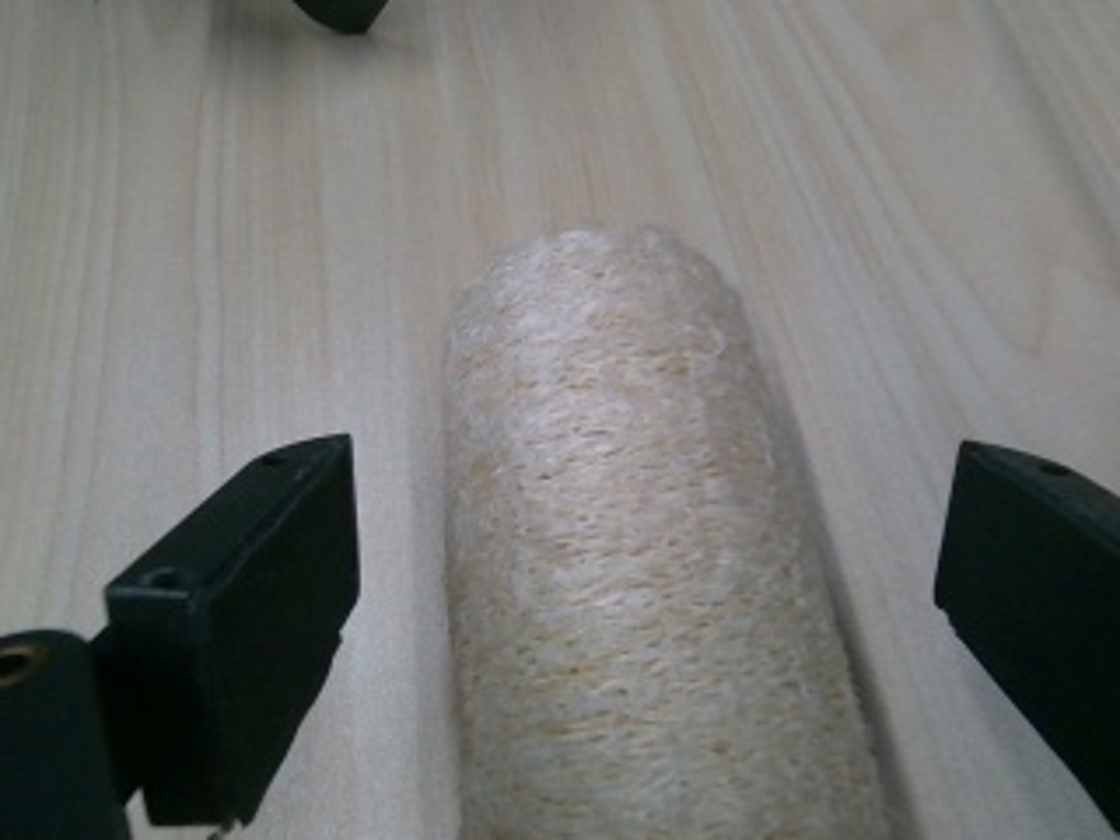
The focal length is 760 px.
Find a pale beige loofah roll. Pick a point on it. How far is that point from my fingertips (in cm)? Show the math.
Where the fingertips would meet: pixel (633, 464), depth ≈ 11.2 cm
Pale beige loofah roll: pixel (659, 708), depth ≈ 7.5 cm
Forward = object depth − fingertip depth = 7.5 − 11.2 = -3.7 cm
Right of the fingertips ≈ 0.0 cm
Down from the fingertips ≈ 2.2 cm
Distance = √(forward² + right² + down²) = √((-3.7)² + 0.0² + 2.2²) = 4.3 cm
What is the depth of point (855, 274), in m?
0.150
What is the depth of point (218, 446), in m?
0.143
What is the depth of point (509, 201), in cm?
16.2
